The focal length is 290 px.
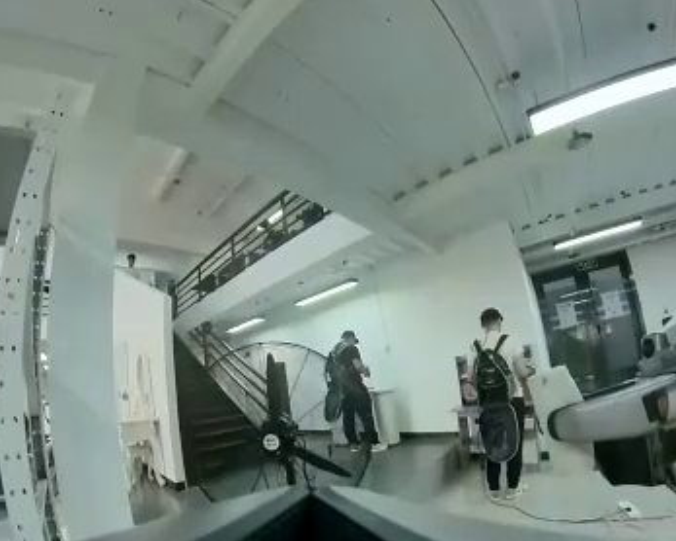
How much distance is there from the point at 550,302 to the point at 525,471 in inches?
136.73

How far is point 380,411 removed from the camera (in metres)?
3.334

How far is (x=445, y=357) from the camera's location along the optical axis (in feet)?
11.011

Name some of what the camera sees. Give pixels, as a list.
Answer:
- ceiling strip light (618,94)

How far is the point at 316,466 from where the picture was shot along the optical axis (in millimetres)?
953

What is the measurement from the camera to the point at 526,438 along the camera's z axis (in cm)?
237.9

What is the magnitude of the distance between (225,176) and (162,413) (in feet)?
15.707

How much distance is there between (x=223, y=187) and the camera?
6042 millimetres

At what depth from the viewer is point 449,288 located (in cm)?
355.2

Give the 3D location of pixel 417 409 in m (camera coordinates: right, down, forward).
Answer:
(1.039, 1.702, 3.363)

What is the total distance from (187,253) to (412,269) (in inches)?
198.65

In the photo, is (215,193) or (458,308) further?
(215,193)

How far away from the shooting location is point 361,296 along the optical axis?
13.608 ft

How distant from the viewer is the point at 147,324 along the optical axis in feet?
9.177

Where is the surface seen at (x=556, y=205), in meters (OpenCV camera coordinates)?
(2.619, -0.892, 3.261)

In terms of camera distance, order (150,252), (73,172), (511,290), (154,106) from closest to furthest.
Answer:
(73,172), (154,106), (511,290), (150,252)

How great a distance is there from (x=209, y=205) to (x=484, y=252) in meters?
5.666

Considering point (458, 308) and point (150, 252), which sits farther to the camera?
point (150, 252)
